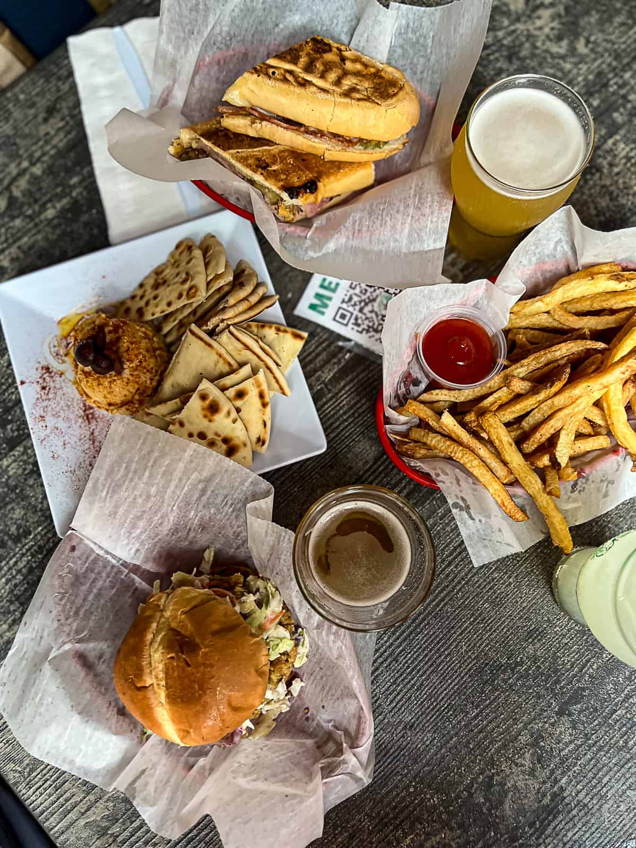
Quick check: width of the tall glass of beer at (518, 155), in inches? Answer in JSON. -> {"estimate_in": 3.3}
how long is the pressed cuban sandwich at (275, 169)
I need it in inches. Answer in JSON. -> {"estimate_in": 5.3}
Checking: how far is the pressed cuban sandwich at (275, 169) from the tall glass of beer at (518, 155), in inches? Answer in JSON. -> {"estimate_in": 6.5}
